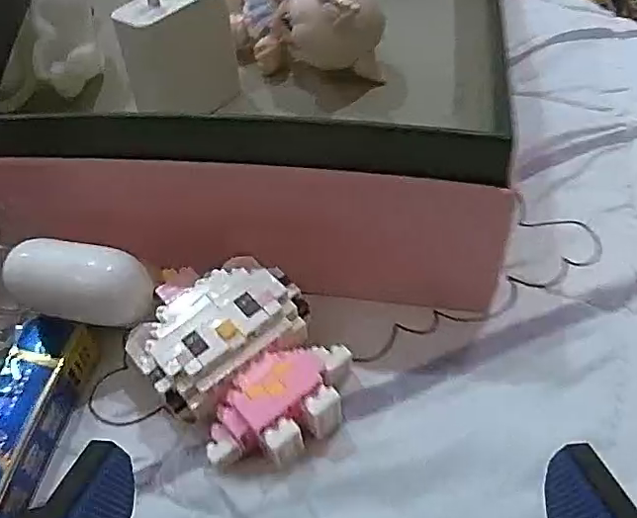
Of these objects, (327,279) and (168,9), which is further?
(168,9)

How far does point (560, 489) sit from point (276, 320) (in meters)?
0.074

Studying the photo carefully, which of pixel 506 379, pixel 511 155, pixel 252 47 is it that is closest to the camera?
pixel 511 155

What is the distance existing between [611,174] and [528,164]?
31 mm

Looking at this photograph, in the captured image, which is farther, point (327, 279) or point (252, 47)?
point (252, 47)

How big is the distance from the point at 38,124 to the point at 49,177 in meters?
0.017

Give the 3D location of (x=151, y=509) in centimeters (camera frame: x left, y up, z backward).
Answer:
(4.0, -5.9, -13.3)

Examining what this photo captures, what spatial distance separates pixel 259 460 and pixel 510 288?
0.085 metres

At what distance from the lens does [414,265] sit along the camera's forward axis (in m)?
0.156

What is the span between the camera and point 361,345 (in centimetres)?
16.0

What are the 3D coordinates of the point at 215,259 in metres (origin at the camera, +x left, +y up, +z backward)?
(0.029, 0.000, -0.168)

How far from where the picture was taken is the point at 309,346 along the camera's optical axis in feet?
0.529

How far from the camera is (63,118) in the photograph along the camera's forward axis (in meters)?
0.143

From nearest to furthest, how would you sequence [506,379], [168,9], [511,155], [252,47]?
[511,155]
[506,379]
[168,9]
[252,47]

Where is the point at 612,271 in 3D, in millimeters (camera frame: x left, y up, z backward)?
(-89, -3, -170)

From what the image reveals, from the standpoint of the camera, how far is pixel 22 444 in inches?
5.32

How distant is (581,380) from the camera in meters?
0.148

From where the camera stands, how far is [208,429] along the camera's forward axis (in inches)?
5.76

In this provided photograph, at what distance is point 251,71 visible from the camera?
0.805 feet

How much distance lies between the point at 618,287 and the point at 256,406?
0.365ft

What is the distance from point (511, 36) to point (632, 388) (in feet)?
0.583

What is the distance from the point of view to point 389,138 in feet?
0.430

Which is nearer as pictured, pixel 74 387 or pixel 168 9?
pixel 74 387
